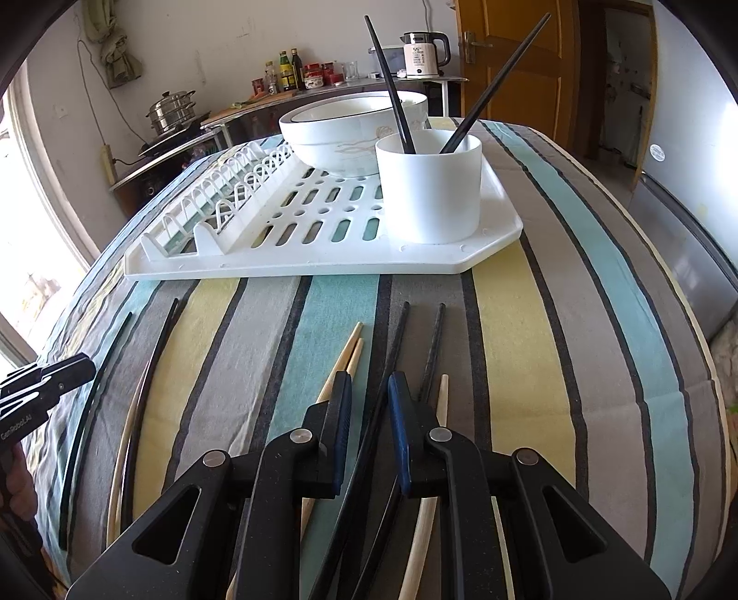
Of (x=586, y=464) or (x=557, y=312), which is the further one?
(x=557, y=312)

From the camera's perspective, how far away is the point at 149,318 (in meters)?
0.187

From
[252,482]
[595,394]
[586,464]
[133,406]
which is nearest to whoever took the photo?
[252,482]

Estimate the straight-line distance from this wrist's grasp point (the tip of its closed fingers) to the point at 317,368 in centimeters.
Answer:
3.0

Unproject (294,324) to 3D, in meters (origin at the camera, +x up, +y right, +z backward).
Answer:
(-0.008, -0.042, -0.162)

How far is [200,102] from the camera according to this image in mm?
1101

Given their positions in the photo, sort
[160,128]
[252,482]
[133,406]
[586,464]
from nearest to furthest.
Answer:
[252,482] → [586,464] → [133,406] → [160,128]

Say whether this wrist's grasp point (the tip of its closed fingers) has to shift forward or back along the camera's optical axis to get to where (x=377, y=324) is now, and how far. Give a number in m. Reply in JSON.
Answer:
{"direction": "forward", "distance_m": 0.027}

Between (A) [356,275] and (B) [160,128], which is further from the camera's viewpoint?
(B) [160,128]

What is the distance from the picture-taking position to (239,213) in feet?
0.738

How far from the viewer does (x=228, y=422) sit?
5.00 inches

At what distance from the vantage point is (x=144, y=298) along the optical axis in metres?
0.205

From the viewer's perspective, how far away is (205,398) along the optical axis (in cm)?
13.7

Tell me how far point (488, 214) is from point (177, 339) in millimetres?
238

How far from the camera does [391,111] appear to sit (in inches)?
7.57

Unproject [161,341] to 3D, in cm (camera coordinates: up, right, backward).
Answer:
(-2.2, -14.8, -16.6)

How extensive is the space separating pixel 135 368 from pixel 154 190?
1561 millimetres

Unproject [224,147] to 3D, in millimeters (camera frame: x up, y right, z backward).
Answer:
(730, -640, -1012)

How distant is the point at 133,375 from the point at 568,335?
289mm

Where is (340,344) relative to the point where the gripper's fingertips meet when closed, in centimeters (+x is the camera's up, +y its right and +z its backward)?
(1.9, -1.5, -2.1)

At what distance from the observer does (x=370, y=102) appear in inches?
10.52

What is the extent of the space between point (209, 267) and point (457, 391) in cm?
19.3

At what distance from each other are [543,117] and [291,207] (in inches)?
66.89

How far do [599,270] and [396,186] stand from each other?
164mm

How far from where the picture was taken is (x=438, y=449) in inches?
2.80

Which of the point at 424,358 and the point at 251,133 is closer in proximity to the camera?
the point at 424,358

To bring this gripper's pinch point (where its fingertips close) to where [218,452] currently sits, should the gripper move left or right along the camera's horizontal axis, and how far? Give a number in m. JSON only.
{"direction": "left", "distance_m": 0.044}
